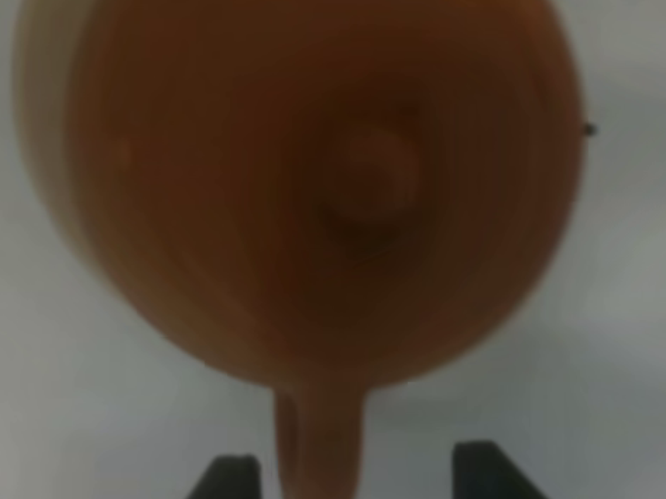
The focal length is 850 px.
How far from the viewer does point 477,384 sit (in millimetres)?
209

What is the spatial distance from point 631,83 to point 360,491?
0.116 meters

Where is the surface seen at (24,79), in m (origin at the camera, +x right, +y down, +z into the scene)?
(-0.060, -0.033, 0.165)

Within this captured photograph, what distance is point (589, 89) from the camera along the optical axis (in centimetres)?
19.7

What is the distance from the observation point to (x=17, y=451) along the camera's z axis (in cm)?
18.4

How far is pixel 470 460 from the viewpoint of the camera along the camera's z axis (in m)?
0.110

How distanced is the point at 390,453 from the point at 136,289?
7.5 centimetres

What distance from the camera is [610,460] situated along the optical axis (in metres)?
0.225

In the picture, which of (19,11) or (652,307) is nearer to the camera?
(19,11)

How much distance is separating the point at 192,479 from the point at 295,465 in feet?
0.080

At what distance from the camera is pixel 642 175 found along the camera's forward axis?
8.12 inches

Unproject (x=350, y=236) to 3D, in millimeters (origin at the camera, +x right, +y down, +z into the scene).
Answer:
(4, -3, 182)

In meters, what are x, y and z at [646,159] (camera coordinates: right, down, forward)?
(0.074, -0.021, 0.205)

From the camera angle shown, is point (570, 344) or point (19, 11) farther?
point (570, 344)

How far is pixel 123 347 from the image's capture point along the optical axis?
184mm

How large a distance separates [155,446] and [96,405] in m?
0.017

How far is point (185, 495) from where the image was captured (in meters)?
0.197

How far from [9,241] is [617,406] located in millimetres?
153

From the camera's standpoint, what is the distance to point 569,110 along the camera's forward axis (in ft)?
0.640
